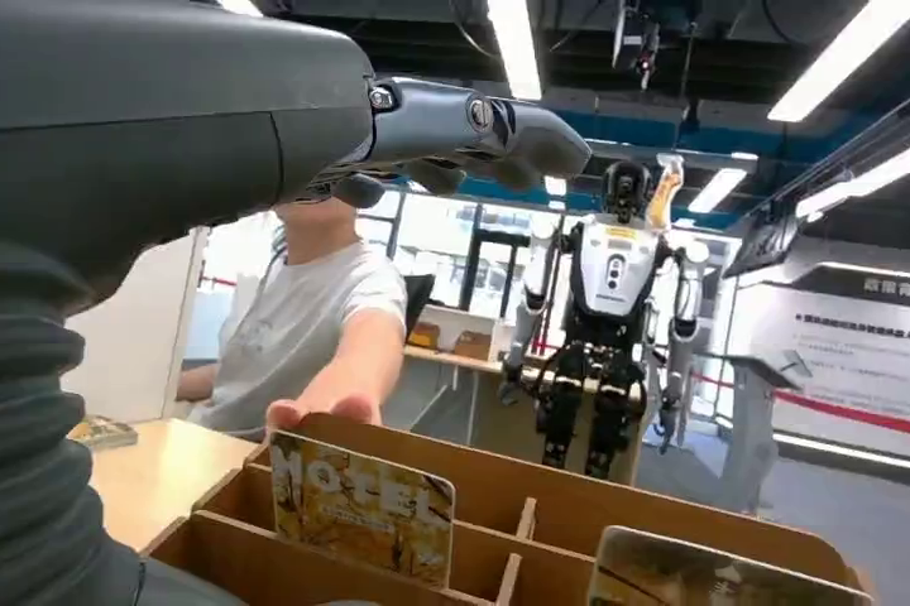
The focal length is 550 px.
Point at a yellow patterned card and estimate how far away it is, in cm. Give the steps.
Location: (365, 508)
Edges: (272, 479), (452, 536)
Size in the image = √((452 − 272)² + (536 − 479)²) = 189 px
Physical size ≈ 4.7 cm
Depth = focal length × physical size ÷ size in the image = 550 × 4.7 ÷ 189 = 13.7 cm
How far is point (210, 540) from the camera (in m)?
0.148
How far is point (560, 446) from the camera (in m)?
2.069
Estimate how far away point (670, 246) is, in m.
1.942
